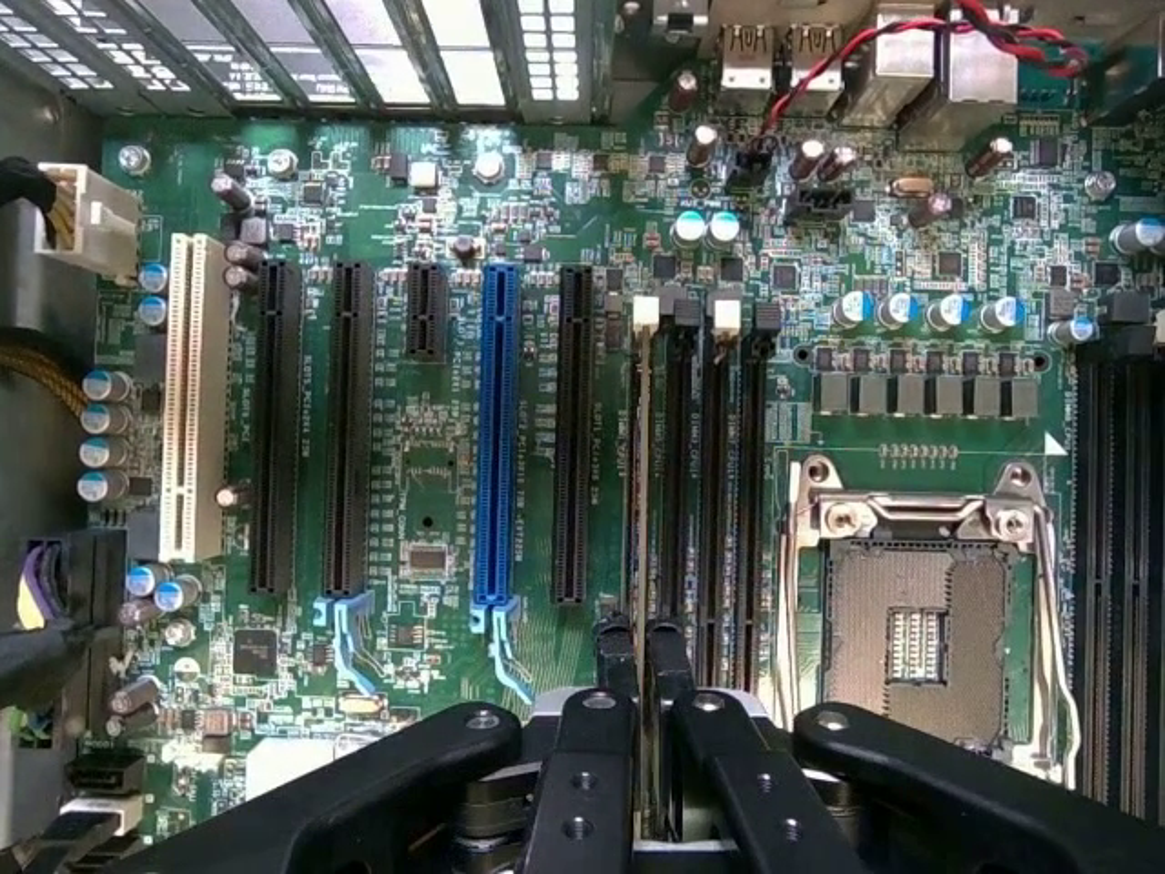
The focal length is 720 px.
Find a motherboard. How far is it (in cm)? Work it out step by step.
Position in the image: (486, 390)
Opposite edges: (103, 481), (1073, 422)
Size in the image = √((1073 − 103)² + (481 − 422)²) = 972 px
Actual size ≈ 26.6 cm
Distance from the camera = focal length × actual size / size in the image = 720 × 26.6 / 972 = 19.7 cm
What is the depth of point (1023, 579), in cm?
19.6
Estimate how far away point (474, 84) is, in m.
0.18
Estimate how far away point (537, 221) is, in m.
0.20
